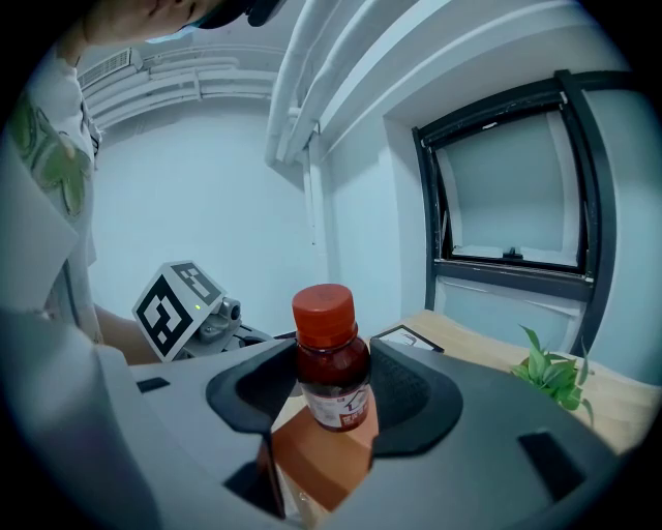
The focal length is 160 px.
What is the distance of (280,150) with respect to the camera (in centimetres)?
132.5

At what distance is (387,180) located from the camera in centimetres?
76.5

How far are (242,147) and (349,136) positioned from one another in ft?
3.737

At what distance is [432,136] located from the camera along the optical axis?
0.675m

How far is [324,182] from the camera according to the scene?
4.500 feet

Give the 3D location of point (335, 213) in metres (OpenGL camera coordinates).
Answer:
(0.024, 0.458, -1.388)

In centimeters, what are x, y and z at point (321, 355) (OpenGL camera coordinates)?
(-0.6, -4.7, -7.3)

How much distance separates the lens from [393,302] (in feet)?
2.847

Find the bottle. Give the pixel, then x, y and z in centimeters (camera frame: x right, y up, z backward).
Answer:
(331, 362), at (-0.1, -5.1, -7.3)

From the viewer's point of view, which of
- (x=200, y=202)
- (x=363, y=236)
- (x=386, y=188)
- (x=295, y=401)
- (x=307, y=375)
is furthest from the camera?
(x=200, y=202)

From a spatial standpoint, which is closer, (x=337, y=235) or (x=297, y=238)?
(x=337, y=235)

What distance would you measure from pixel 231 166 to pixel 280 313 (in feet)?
5.463

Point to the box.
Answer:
[311, 461]

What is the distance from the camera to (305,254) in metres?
1.740

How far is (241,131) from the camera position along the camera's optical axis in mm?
1239

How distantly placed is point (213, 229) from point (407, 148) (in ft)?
5.656

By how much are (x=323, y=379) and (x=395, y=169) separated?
921mm

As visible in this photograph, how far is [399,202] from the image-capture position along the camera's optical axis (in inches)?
29.46
